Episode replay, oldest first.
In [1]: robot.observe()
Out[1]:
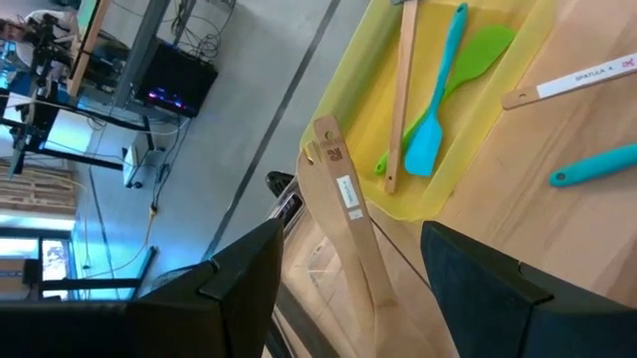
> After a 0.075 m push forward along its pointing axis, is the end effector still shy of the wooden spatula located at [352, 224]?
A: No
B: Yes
B
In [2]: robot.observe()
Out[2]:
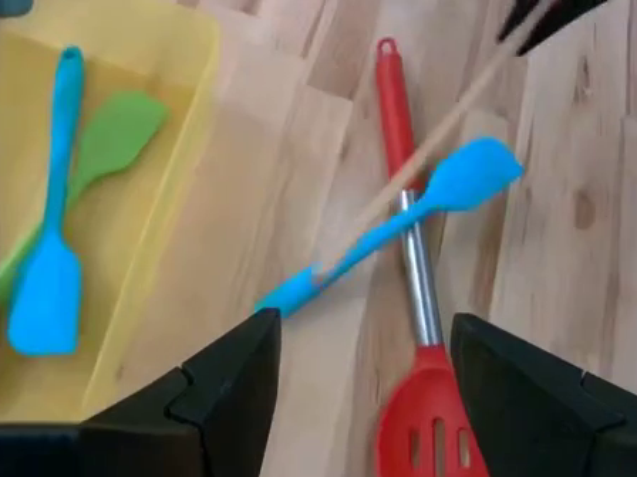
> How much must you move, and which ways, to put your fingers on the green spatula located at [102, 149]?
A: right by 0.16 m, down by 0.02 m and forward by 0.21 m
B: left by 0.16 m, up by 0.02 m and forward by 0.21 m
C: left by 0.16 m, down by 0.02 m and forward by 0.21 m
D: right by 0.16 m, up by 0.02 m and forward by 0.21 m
B
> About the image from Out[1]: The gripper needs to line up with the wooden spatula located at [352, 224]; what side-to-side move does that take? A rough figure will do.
Right by 0.02 m
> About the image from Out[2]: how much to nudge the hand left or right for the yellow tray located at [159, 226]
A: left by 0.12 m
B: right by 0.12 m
A
